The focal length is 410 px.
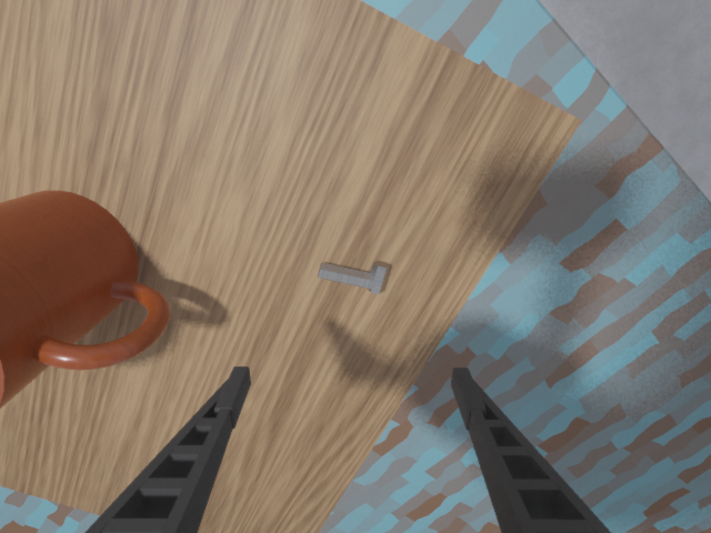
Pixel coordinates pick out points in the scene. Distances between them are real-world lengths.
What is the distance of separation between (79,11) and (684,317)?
36.3cm

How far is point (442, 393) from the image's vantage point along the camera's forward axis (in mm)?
270

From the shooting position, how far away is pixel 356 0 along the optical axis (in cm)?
18.5

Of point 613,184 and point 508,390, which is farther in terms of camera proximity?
point 508,390

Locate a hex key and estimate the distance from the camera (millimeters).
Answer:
(357, 275), 229 millimeters

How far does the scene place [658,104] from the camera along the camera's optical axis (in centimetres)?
106.2

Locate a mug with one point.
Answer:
(66, 288)

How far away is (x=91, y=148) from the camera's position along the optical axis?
21.1 cm

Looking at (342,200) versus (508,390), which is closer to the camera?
(342,200)

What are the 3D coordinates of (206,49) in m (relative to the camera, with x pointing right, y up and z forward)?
(-0.071, 0.103, 0.193)

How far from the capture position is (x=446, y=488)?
11.97 inches

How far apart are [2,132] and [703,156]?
146.4 centimetres

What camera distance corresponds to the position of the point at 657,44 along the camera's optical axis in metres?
1.009

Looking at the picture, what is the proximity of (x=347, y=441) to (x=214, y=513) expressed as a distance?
0.127m

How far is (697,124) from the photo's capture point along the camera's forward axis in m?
1.080

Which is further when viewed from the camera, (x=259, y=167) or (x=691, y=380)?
(x=691, y=380)

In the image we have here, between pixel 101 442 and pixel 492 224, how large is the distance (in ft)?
0.990

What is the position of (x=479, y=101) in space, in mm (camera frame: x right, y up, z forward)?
(61, 81, 201)

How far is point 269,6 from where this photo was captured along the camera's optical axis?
0.610ft
